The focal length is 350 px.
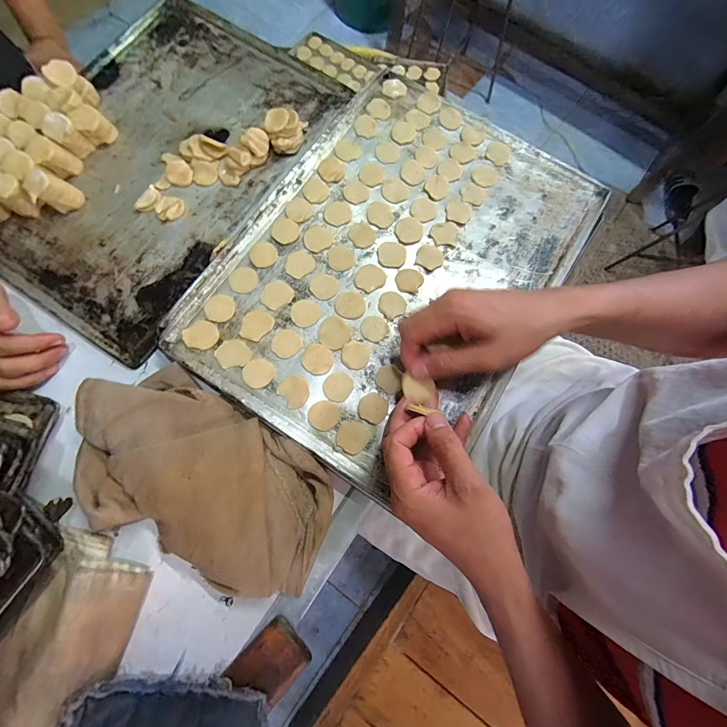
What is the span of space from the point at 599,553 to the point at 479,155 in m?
0.44

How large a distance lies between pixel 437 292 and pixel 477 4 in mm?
1892

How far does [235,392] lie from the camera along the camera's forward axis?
1.149 ft

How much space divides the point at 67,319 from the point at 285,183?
11.45 inches

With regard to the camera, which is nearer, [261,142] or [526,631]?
[526,631]

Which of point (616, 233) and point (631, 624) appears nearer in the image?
point (631, 624)

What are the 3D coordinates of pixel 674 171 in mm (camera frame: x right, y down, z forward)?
(1183, -730, 1315)

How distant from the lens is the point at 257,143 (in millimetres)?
428

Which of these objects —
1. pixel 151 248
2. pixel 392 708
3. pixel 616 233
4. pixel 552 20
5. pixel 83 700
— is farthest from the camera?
pixel 552 20

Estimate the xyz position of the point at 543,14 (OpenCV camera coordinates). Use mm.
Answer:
(868, -1680, 1666)

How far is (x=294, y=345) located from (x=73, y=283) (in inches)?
10.60

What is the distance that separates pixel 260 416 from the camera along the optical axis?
34.4 centimetres

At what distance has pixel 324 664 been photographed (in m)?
0.97

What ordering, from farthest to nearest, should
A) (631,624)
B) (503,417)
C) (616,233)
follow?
(616,233), (503,417), (631,624)

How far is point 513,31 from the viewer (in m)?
1.51

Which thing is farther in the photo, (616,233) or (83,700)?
(616,233)

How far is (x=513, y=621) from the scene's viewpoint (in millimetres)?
242

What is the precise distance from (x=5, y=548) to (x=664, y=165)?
1974 mm

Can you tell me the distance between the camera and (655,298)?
0.30 meters

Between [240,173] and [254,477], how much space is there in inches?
14.44

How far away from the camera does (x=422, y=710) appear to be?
790mm

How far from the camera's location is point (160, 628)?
32.0 centimetres

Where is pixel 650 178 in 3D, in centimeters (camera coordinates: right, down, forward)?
(111.6, -72.1, 134.6)
